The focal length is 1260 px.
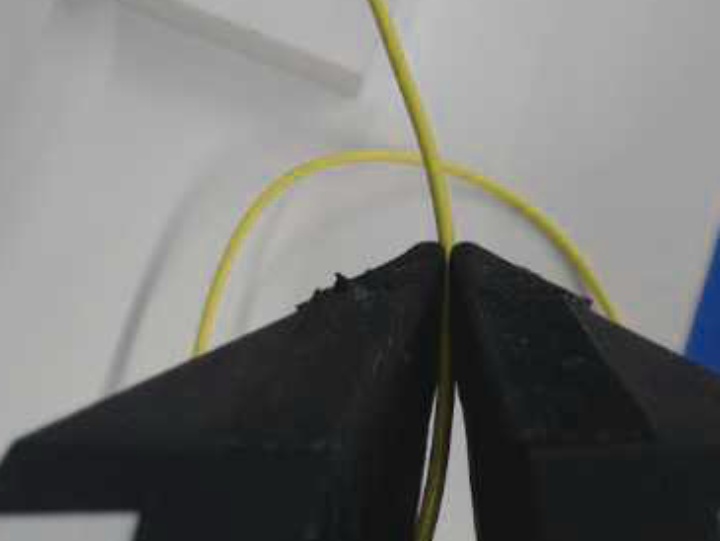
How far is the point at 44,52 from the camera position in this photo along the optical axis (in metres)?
0.268

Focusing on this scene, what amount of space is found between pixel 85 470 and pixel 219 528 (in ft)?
0.033

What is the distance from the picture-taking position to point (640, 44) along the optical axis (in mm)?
286

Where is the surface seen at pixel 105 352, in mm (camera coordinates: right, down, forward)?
(-52, 17, 261)

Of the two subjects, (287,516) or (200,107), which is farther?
(200,107)

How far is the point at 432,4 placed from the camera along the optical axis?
282 mm

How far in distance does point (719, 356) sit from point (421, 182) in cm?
8.0

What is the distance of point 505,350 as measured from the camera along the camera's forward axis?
0.107 m

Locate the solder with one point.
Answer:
(395, 62)

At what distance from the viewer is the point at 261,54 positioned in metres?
0.268

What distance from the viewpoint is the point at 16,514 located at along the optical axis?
0.239 ft

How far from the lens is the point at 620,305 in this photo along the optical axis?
0.277 meters

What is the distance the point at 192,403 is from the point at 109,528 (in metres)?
0.017

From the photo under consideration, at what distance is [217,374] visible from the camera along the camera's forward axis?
0.096 m

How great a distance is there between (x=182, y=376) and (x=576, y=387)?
3.0 cm

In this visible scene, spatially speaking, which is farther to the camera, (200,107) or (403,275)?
(200,107)

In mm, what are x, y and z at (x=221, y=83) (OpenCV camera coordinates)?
(-30, -40, 272)

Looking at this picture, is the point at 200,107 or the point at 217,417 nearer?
the point at 217,417
